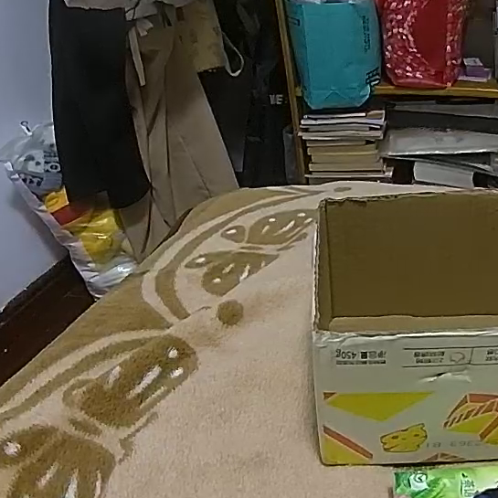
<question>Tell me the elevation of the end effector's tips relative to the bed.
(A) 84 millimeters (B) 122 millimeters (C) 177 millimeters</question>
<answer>C</answer>
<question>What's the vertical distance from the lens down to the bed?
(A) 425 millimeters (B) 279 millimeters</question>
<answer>B</answer>
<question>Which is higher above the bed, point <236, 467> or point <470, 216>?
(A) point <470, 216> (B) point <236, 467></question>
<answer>A</answer>
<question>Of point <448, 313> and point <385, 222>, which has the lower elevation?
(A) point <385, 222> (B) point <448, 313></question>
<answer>B</answer>
